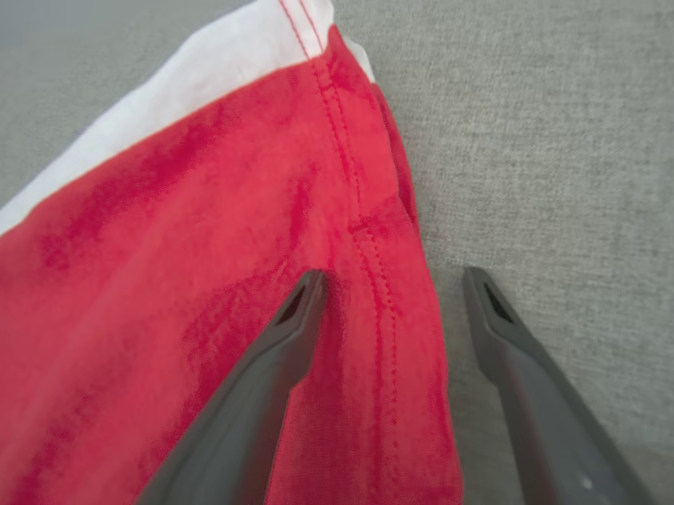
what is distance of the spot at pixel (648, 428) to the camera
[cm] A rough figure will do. approx. 7 cm
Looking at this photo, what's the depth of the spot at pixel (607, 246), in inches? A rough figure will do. approx. 3 in
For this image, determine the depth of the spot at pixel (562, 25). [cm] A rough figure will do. approx. 11 cm
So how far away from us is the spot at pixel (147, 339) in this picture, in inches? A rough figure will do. approx. 5 in
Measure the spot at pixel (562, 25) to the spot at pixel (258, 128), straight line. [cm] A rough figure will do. approx. 11 cm
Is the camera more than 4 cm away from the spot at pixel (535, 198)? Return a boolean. true
